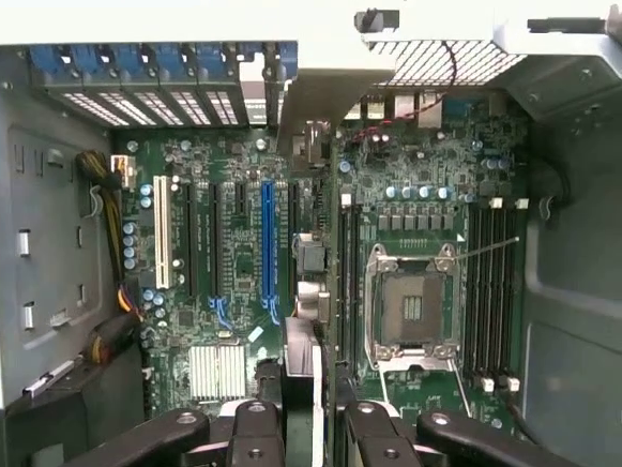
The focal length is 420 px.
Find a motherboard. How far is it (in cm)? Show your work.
Position in the image: (378, 246)
Endpoints: (124, 258), (521, 263)
Size in pixels = √((521 − 124)² + (263 − 258)²) = 397 px
Physical size ≈ 31.7 cm
Distance from the camera = focal length × physical size ÷ size in pixels = 420 × 31.7 ÷ 397 = 33.5 cm
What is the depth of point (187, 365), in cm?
34.1
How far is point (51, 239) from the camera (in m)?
0.24
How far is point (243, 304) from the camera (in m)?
0.34
